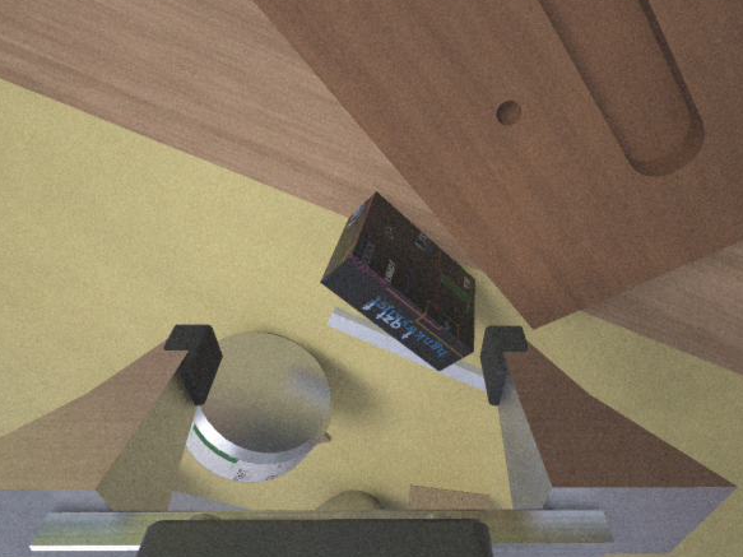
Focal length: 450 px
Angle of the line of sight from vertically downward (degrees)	40
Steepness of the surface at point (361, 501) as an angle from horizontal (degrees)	50
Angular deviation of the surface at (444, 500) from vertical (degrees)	0
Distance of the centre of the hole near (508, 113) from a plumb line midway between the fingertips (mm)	51
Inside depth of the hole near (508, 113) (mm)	6
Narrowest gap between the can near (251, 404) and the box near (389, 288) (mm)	90
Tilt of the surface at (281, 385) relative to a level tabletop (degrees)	90
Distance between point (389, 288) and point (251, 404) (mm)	120
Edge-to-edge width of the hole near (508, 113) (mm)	8
